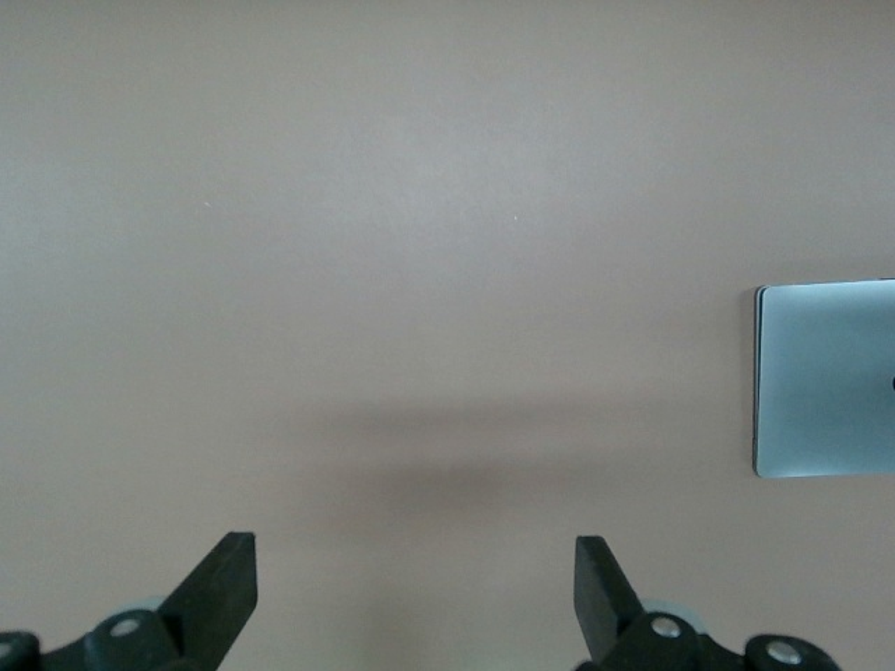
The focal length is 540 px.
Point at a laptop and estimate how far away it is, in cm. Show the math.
Position in the image: (825, 336)
Endpoints: (824, 284), (824, 474)
Size in the image = 474 − 284 = 190 px
Physical size ≈ 20.6 cm
Depth = focal length × physical size ÷ size in the image = 540 × 20.6 ÷ 190 = 58.5 cm
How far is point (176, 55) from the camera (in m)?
0.557
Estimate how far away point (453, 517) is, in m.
0.607
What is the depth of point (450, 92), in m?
0.554
